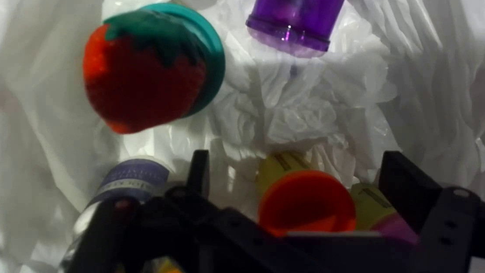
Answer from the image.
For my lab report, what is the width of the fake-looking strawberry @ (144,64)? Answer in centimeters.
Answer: 4.2 cm
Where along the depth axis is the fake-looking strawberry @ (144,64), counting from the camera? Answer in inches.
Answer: Approximately 4.0 in.
